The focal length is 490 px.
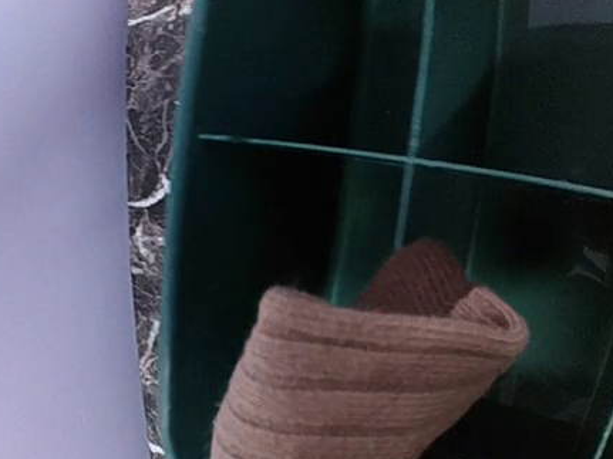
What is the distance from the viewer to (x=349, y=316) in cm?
6.4

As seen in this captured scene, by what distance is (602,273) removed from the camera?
0.14 meters

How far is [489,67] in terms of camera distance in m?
0.16

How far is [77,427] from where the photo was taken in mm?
305

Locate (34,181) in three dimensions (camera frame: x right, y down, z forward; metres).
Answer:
(-0.176, -0.033, 0.283)

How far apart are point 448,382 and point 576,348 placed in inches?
4.44

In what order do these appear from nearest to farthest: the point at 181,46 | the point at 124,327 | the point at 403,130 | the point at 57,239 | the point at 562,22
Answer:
the point at 562,22, the point at 403,130, the point at 181,46, the point at 57,239, the point at 124,327

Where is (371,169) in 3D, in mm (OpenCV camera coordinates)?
(26, -24, 192)

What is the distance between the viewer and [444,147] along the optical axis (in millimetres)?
167

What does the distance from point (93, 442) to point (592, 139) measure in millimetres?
358

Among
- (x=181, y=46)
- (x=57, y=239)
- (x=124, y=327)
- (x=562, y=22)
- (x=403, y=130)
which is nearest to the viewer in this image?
(x=562, y=22)

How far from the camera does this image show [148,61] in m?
0.27

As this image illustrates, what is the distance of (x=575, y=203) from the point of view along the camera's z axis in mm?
148

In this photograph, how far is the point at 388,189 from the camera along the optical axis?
0.618ft

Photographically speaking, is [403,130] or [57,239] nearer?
[403,130]

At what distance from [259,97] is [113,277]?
0.23 m

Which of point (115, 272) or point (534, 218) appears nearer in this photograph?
point (534, 218)

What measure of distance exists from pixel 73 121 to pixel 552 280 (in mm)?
299

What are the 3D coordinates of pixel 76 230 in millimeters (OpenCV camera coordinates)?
(-155, 0, 305)

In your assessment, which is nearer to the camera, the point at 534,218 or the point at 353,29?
the point at 534,218

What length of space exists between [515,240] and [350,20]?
10.4cm

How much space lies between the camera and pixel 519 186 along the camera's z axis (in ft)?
0.52

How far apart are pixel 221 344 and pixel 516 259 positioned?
106mm
